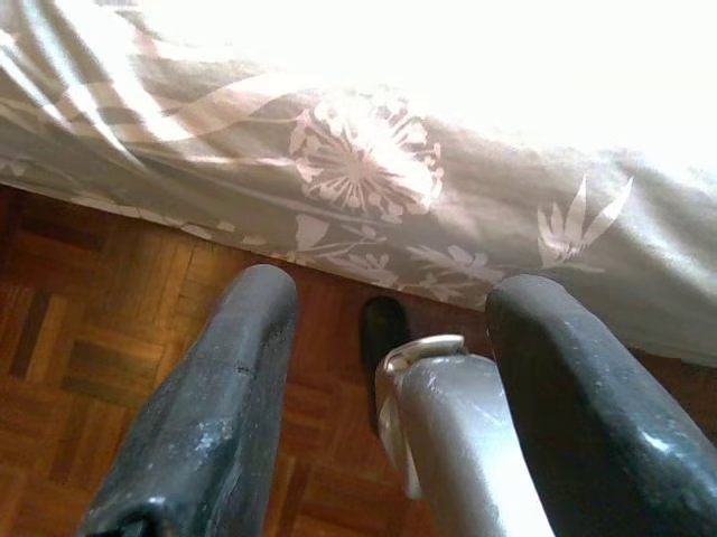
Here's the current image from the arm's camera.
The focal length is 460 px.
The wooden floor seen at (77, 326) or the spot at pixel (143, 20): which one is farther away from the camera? The wooden floor seen at (77, 326) is more distant.
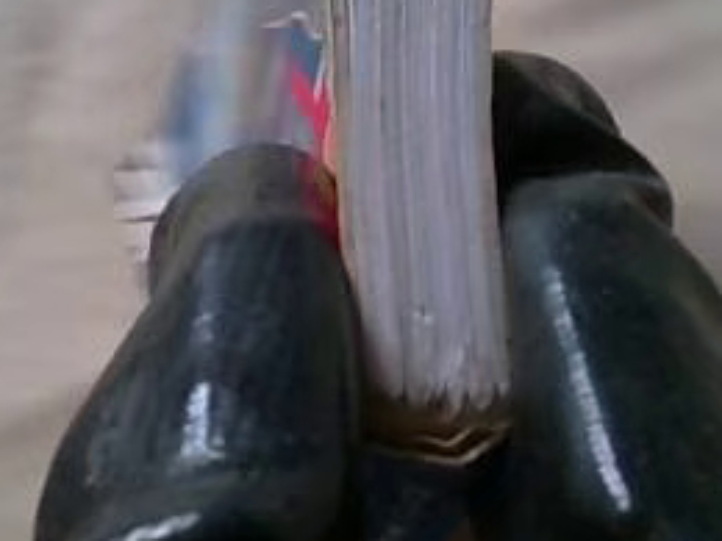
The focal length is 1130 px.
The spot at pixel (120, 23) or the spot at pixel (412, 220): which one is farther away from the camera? The spot at pixel (120, 23) is more distant.
